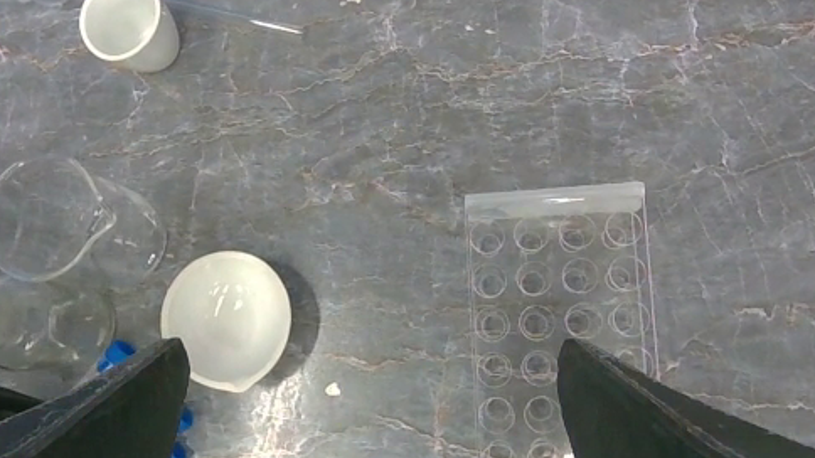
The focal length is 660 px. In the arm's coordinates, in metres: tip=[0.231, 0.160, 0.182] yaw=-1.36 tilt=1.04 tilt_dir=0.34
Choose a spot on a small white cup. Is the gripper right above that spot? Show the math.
Small white cup: pixel (125, 21)
Going straight down, the gripper lands at: (448, 361)
Gap right in the image ≈ -0.161 m
Gap up in the image ≈ 0.177 m
Image right, in the arm's axes = (cos(yaw), sin(yaw)) = (cos(-1.36), sin(-1.36)) = (0.209, -0.978)
Image up, in the arm's axes = (-sin(yaw), cos(yaw)) = (0.978, 0.209)
Move = gap right * image right + gap up * image up = -0.161 * (0.209, -0.978) + 0.177 * (0.978, 0.209) = (0.139, 0.194) m
Goal = tip + move = (0.231, 0.160) + (0.139, 0.194) = (0.370, 0.354) m
Length of the move = sqrt(0.139^2 + 0.194^2) = 0.239 m
Lined up (within 0.02 m)? 0.239 >= 0.02, so no
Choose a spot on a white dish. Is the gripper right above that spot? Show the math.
White dish: pixel (226, 307)
Going straight down, the gripper lands at: (448, 361)
Gap right in the image ≈ -0.106 m
Gap up in the image ≈ 0.027 m
Image right, in the arm's axes = (cos(yaw), sin(yaw)) = (cos(-1.36), sin(-1.36)) = (0.209, -0.978)
Image up, in the arm's axes = (-sin(yaw), cos(yaw)) = (0.978, 0.209)
Move = gap right * image right + gap up * image up = -0.106 * (0.209, -0.978) + 0.027 * (0.978, 0.209) = (0.004, 0.109) m
Goal = tip + move = (0.231, 0.160) + (0.004, 0.109) = (0.235, 0.269) m
Length of the move = sqrt(0.004^2 + 0.109^2) = 0.109 m
Lined up (within 0.02 m)? 0.109 >= 0.02, so no
